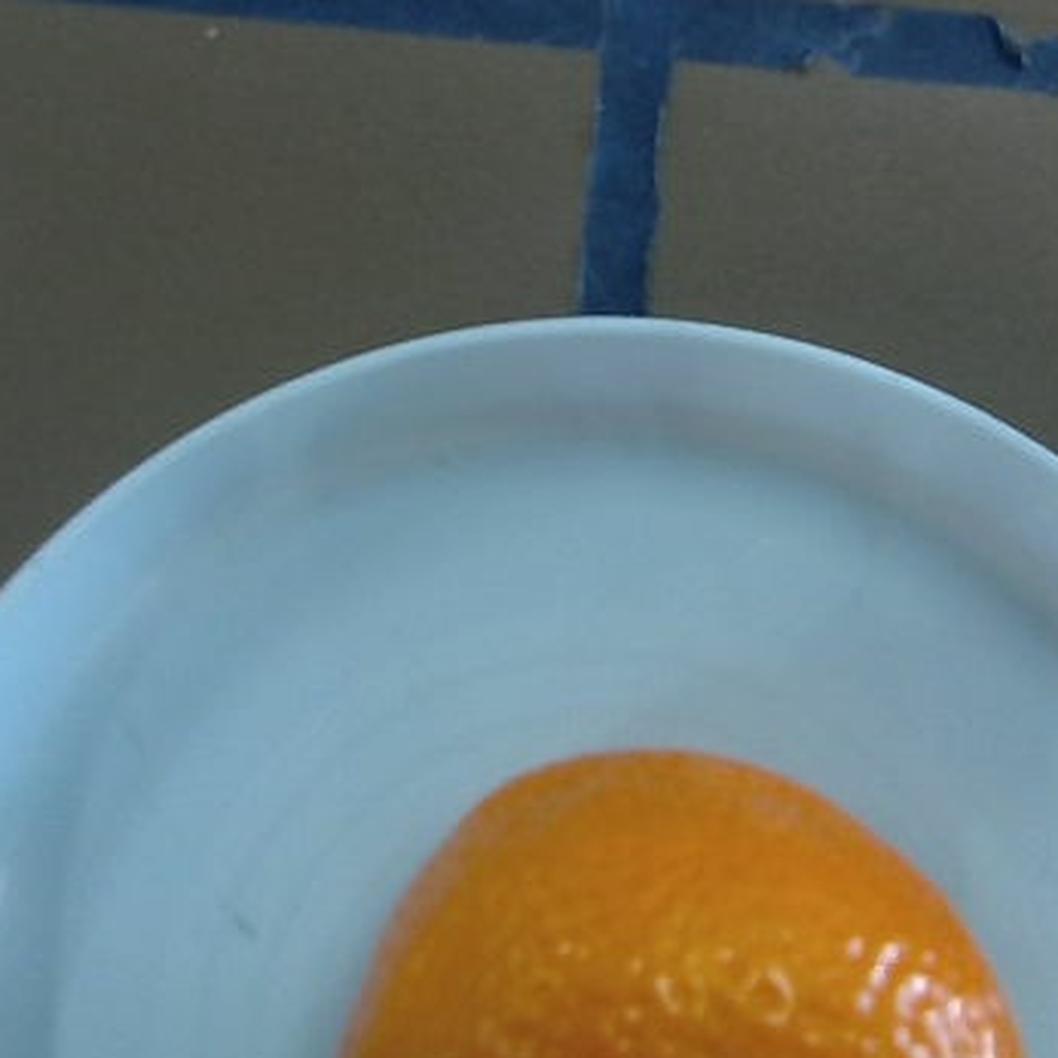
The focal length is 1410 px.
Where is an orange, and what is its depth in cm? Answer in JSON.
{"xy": [640, 909], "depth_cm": 14.7}
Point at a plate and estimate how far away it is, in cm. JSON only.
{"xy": [466, 558], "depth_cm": 17.8}
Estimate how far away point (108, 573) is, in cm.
17.2
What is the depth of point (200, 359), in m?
0.187
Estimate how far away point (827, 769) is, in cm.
17.8
